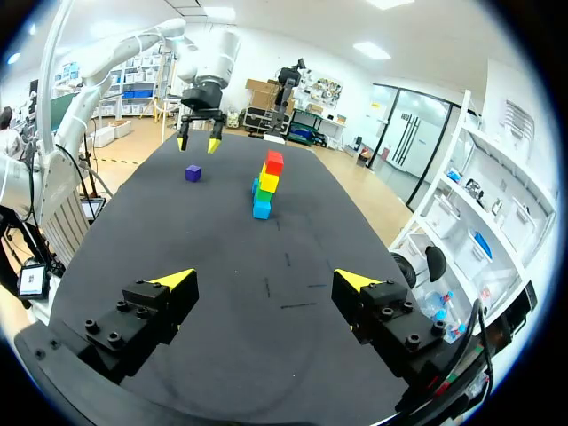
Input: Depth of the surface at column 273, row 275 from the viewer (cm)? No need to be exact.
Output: 29 centimeters
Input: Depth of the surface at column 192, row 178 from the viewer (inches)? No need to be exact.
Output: 17 inches
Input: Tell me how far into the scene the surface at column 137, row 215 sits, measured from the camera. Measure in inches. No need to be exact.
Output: 12 inches
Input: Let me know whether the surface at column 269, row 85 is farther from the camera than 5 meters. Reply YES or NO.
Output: NO
